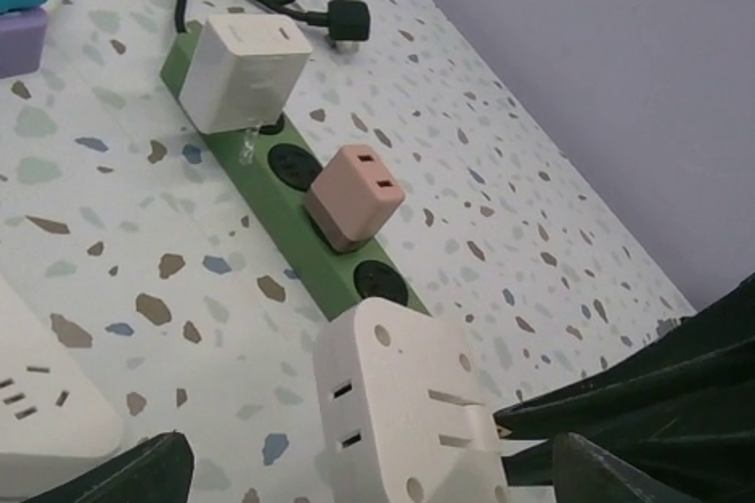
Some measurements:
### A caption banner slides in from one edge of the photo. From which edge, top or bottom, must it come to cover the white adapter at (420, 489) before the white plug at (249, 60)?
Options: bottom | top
bottom

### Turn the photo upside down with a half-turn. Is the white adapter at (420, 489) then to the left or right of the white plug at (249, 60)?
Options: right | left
left

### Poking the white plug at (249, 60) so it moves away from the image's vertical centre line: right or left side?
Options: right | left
right

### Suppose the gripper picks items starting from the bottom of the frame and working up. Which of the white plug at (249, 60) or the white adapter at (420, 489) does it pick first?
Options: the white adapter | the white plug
the white adapter

